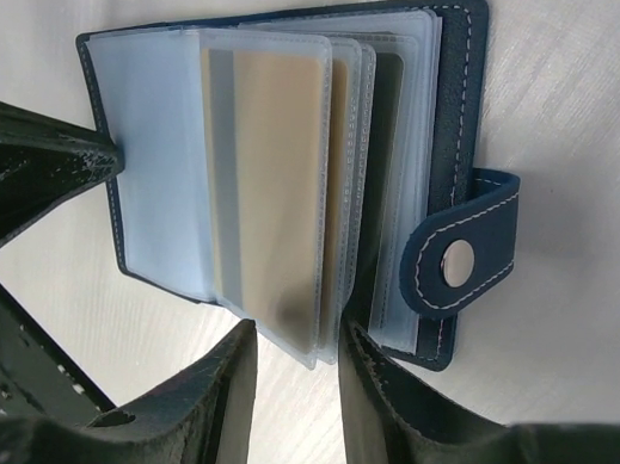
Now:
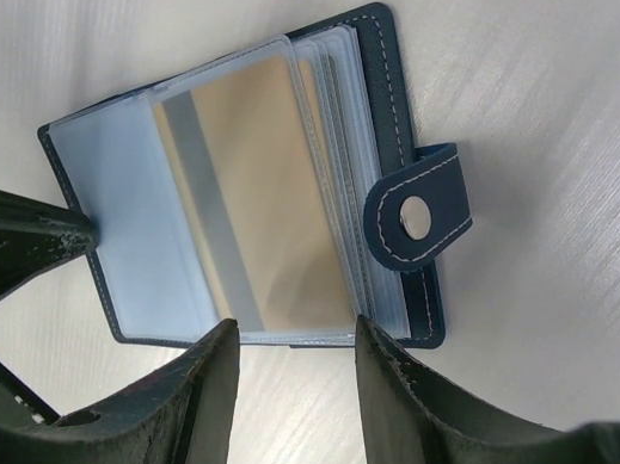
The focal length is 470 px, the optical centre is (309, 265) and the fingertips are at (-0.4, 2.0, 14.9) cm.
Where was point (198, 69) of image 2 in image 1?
[243, 32]
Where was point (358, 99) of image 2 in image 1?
[422, 102]
